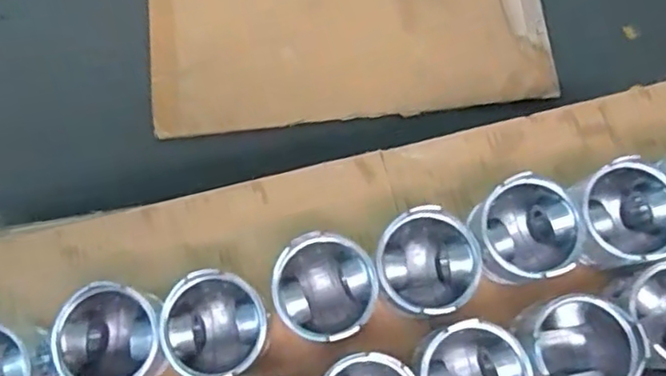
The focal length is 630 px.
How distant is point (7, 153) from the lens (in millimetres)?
894

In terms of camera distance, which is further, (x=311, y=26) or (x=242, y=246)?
(x=311, y=26)

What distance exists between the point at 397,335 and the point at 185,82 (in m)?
0.464

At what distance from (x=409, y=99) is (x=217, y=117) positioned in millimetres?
241

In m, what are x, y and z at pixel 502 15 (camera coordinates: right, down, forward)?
(0.216, -0.220, 0.808)

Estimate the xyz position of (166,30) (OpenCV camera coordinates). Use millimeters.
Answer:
(-223, -212, 837)

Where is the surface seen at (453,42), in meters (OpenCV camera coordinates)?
(0.152, -0.184, 0.797)

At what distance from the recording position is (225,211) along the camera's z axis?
545 mm

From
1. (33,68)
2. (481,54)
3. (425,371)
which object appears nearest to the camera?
(425,371)

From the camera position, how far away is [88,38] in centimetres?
90.7

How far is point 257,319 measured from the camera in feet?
1.510

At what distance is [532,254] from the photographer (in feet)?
1.661

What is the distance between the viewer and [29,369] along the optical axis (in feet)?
1.483

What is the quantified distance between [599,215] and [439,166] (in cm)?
13.3

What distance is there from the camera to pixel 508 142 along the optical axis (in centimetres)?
55.5

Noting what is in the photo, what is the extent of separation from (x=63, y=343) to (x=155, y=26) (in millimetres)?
513

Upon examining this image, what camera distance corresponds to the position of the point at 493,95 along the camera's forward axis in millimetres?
789

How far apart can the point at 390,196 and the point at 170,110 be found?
374 millimetres

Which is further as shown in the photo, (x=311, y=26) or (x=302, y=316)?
(x=311, y=26)

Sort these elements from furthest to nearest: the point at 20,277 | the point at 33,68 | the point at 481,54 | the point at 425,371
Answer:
the point at 33,68 → the point at 481,54 → the point at 20,277 → the point at 425,371

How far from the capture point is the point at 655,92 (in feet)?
1.861

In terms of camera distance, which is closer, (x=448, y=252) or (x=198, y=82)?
(x=448, y=252)

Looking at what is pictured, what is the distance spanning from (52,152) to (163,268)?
45.9cm
